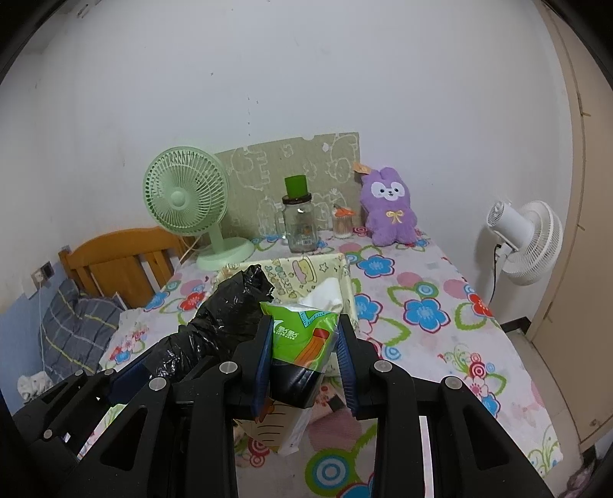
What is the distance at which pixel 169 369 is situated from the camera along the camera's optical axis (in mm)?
104

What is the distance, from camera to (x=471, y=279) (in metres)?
0.777

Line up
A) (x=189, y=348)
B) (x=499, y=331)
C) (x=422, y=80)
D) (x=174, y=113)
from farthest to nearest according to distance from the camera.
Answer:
(x=174, y=113) > (x=422, y=80) > (x=499, y=331) > (x=189, y=348)

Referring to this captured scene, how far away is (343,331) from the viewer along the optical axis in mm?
101

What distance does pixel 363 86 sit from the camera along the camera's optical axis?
1.638ft

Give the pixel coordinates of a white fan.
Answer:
(525, 241)

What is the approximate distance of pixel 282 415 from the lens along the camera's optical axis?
9.2 cm

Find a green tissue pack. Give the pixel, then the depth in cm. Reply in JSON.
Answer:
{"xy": [303, 335], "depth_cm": 10.2}

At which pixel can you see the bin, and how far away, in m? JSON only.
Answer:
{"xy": [341, 268], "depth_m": 0.334}

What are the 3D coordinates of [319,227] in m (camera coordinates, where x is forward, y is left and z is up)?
(0.707, -0.045, 0.106)

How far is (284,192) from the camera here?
66.5 cm

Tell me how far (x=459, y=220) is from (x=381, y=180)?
1.129ft

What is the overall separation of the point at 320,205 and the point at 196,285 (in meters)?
0.407

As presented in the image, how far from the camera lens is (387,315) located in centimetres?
35.8

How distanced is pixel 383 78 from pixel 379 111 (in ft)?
0.352

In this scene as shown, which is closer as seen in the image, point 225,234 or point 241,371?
point 241,371

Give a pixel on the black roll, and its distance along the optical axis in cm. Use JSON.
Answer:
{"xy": [226, 310], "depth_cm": 13.2}

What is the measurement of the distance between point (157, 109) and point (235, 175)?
0.368 meters

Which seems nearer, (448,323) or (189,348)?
(189,348)

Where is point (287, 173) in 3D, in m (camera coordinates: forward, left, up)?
(0.637, 0.049, 0.253)

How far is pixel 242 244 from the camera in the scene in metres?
0.640
